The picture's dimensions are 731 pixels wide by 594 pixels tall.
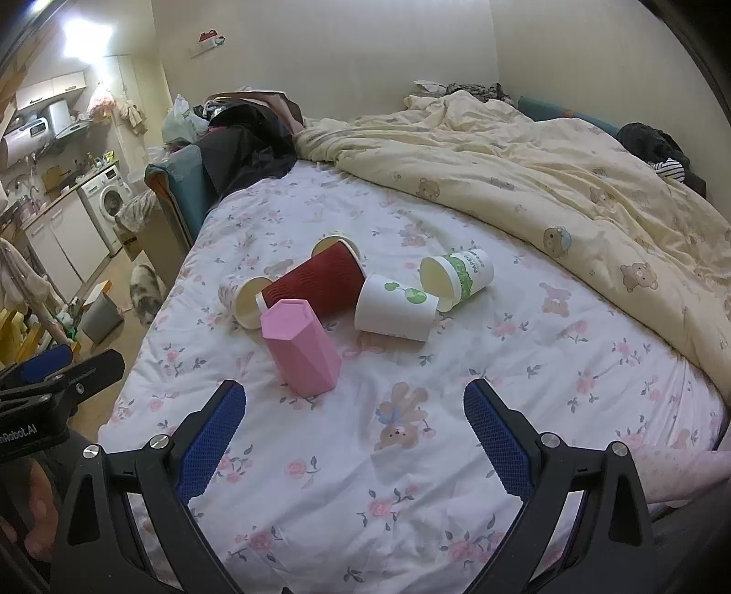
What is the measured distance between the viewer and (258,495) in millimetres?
198

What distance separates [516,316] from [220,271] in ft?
1.55

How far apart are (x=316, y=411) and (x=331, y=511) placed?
0.11 metres

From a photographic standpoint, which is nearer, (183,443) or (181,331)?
(183,443)

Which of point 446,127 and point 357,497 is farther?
point 446,127

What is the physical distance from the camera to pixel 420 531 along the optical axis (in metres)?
0.16

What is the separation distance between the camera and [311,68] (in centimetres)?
115.1

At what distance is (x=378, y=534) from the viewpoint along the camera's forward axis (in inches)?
6.56

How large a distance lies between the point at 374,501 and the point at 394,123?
1320 millimetres

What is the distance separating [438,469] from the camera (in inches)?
7.97

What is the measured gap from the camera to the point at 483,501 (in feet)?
0.56

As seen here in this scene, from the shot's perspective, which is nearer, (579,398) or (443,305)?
(579,398)

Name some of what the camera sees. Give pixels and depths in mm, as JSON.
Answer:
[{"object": "pink cup", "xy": [302, 354], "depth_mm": 244}, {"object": "bed", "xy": [411, 480], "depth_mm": 201}]

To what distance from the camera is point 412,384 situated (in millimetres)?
278

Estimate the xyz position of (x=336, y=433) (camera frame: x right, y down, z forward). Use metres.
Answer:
(-0.017, 0.124, 0.250)

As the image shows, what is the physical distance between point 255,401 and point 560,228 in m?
0.49

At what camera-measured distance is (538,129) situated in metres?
0.62

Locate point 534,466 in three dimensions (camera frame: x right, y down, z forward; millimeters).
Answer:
(50, 45, 57)
